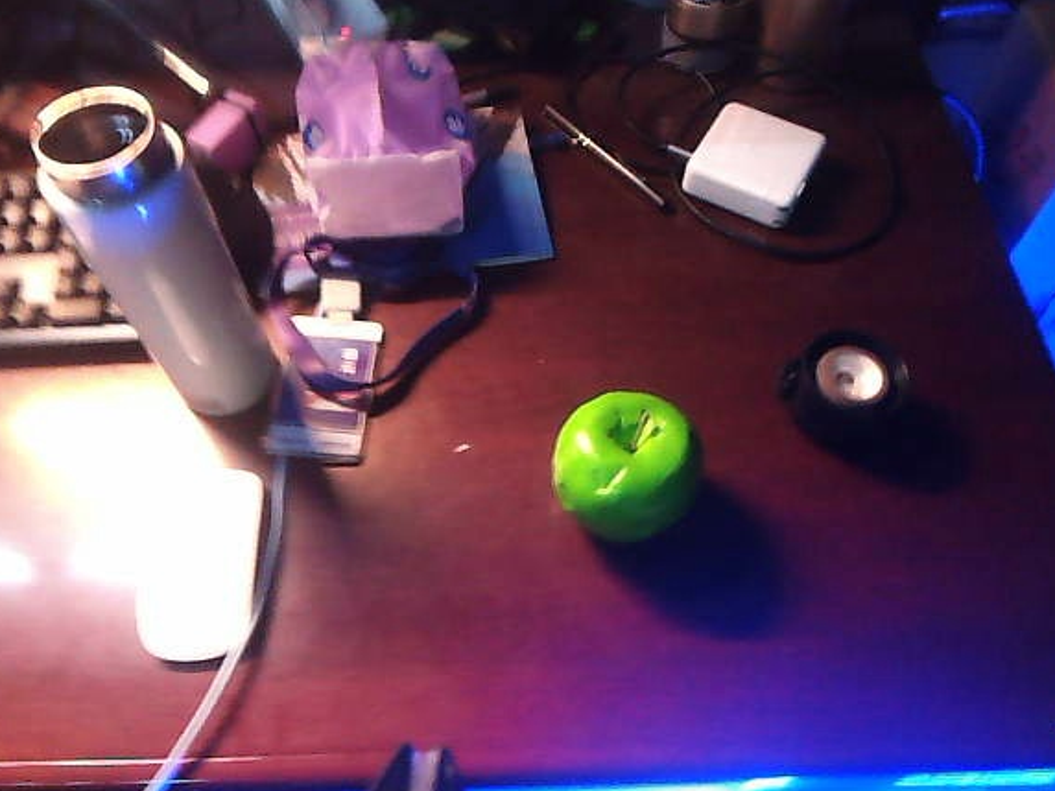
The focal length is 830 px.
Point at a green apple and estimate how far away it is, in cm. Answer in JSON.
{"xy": [626, 465], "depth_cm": 43.0}
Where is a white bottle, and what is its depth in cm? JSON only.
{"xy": [117, 179], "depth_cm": 38.2}
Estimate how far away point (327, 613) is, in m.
0.466
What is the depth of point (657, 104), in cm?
67.5
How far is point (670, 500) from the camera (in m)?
0.434
